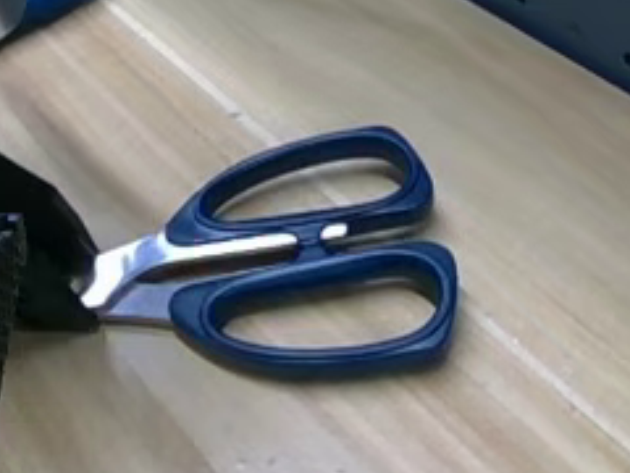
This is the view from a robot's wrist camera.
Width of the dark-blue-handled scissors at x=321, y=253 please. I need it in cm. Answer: Roughly 9.6 centimeters.
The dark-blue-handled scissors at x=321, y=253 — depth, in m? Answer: Roughly 0.300 meters.
